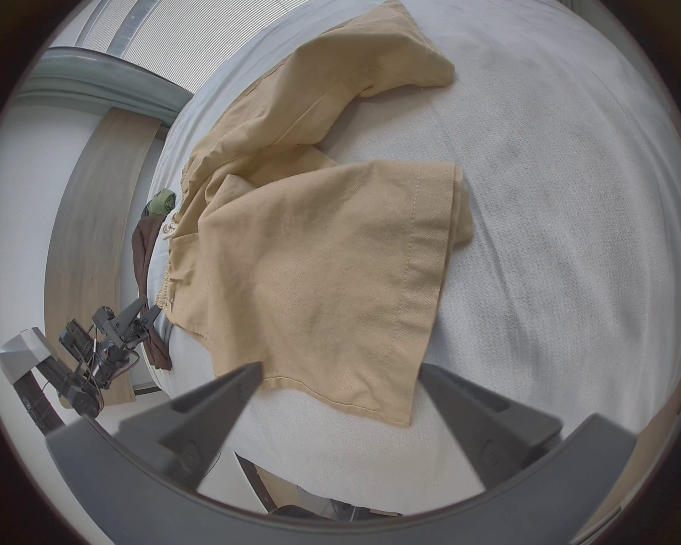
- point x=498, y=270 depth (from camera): 3 inches.
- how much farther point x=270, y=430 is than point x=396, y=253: 2 inches.
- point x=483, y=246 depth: 3 inches.
